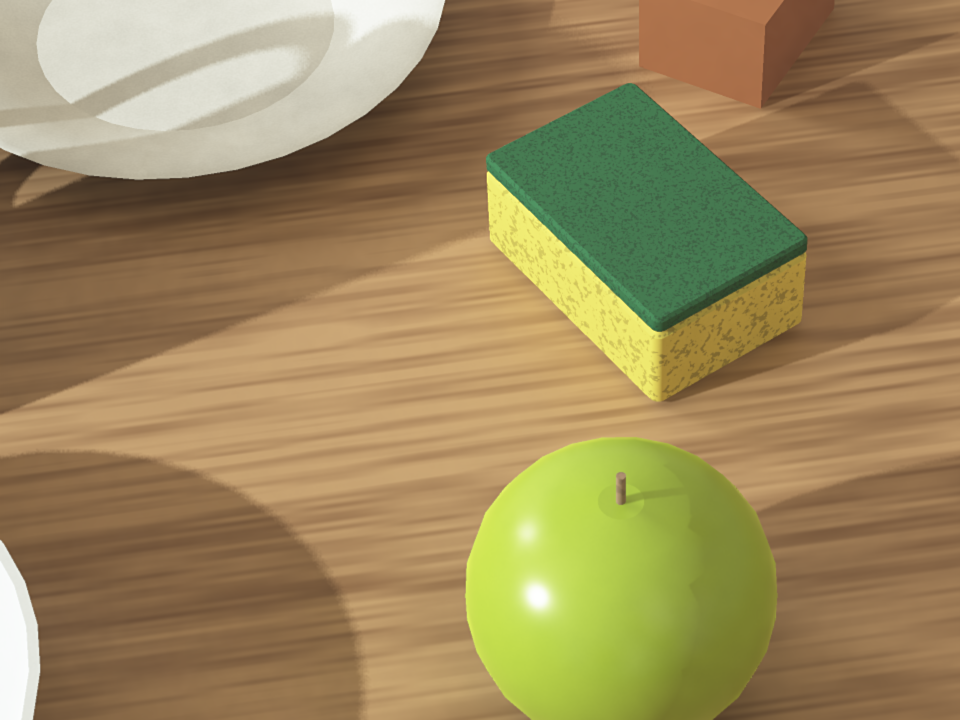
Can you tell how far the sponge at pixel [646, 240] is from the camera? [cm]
77.5 cm
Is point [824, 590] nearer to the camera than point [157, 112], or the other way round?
Point [824, 590]
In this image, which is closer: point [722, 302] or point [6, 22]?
Point [722, 302]
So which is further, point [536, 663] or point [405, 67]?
Point [405, 67]
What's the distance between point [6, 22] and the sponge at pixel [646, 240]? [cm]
25.9 cm
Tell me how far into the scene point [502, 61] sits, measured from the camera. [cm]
88.7 cm
